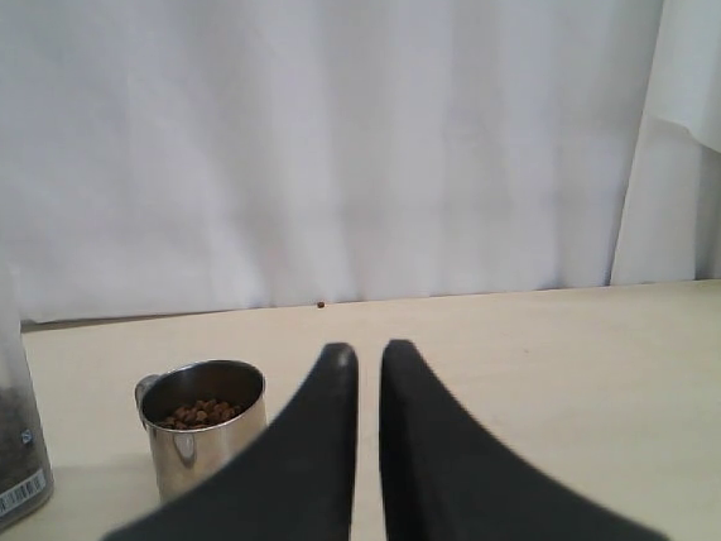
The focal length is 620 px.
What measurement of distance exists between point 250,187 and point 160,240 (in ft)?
0.380

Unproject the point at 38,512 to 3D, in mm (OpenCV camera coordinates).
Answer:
(-222, 166, 435)

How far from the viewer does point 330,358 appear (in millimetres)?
108

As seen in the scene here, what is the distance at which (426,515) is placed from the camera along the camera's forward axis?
6.4 centimetres

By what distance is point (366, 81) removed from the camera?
2.101ft

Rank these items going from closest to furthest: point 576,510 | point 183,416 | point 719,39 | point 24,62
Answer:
point 576,510, point 183,416, point 24,62, point 719,39

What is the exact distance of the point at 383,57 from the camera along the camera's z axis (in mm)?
633

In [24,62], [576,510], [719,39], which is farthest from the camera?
[719,39]

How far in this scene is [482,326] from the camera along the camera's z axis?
2.186 feet

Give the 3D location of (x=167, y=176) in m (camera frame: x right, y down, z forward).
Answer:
(-0.205, -0.100, 0.656)

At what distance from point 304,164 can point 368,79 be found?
11.2 cm

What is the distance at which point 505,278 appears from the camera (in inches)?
29.50

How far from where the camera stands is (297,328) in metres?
0.676

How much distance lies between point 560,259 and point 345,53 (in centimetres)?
34.9

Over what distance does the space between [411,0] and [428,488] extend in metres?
0.621

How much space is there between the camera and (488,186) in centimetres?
70.1

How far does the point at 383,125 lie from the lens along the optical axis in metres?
0.660

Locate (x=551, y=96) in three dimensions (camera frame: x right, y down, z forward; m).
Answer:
(0.205, -0.187, 0.670)

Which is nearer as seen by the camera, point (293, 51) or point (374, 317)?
point (293, 51)

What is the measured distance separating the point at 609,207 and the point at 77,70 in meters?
0.595

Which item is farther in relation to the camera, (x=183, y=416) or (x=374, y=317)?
(x=374, y=317)

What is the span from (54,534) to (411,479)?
1.392 feet

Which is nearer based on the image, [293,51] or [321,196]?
[293,51]
